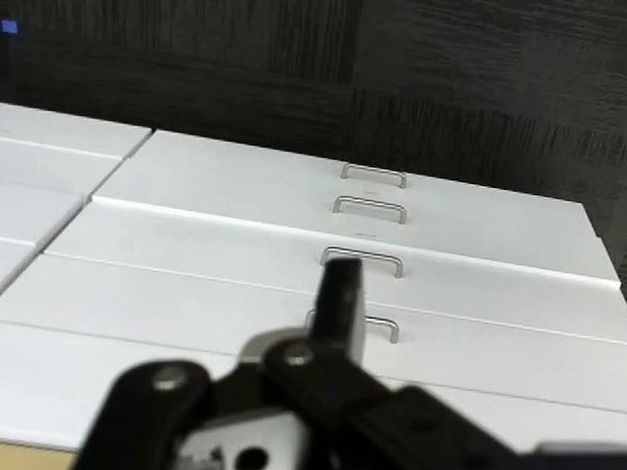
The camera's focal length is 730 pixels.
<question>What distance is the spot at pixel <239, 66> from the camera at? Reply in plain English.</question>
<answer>Estimated at 1.39m.</answer>
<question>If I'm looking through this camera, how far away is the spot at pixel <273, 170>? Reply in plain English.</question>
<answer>Close to 1.25m.</answer>
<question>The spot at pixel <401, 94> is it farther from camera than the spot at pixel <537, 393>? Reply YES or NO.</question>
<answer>YES</answer>
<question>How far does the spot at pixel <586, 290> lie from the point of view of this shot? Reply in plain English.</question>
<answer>I'd say 1.03m.</answer>
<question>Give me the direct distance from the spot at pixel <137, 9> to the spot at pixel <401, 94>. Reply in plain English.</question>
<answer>It's about 0.50m.</answer>
